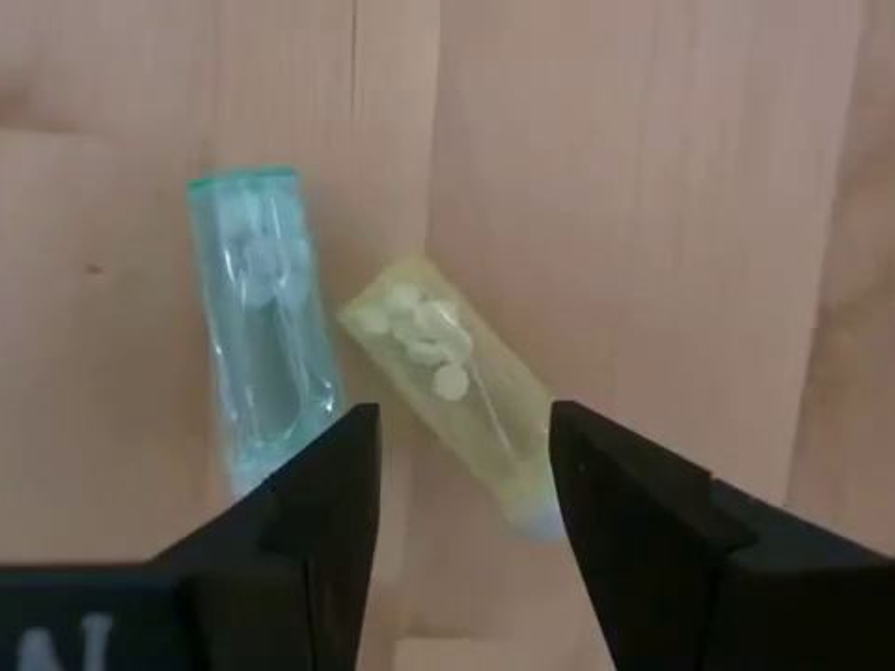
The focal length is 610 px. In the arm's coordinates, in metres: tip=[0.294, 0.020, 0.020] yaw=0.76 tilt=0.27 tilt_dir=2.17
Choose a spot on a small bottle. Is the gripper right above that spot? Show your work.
Small bottle: pixel (467, 383)
Where the gripper would land: (458, 419)
Error right in the picture ≈ 0.001 m
Error up in the picture ≈ 0.007 m
Picture right, in the arm's axes = (cos(yaw), sin(yaw)) = (cos(0.76), sin(0.76)) = (0.725, 0.689)
Picture up, in the arm's axes = (-sin(yaw), cos(yaw)) = (-0.689, 0.725)
Move = error right × picture right + error up × picture up = 0.001 × (0.725, 0.689) + 0.007 × (-0.689, 0.725) = (-0.004, 0.006) m
New position = tip + move = (0.294, 0.020) + (-0.004, 0.006) = (0.290, 0.026) m
Distance to move = √((-0.004)² + 0.006²) = 0.007 m
Lined up (within 0.02 m)? 0.007 < 0.02, so yes
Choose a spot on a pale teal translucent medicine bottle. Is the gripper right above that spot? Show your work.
Pale teal translucent medicine bottle: pixel (263, 306)
Where the gripper would land: (458, 419)
Error right in the picture ≈ -0.037 m
Error up in the picture ≈ 0.023 m
Picture right, in the arm's axes = (cos(yaw), sin(yaw)) = (cos(0.76), sin(0.76)) = (0.725, 0.689)
Picture up, in the arm's axes = (-sin(yaw), cos(yaw)) = (-0.689, 0.725)
Move = error right × picture right + error up × picture up = -0.037 × (0.725, 0.689) + 0.023 × (-0.689, 0.725) = (-0.043, -0.009) m
New position = tip + move = (0.294, 0.020) + (-0.043, -0.009) = (0.251, 0.011) m
Distance to move = √((-0.043)² + (-0.009)²) = 0.044 m
Lined up (within 0.02 m)? 0.044 ≥ 0.02, so no
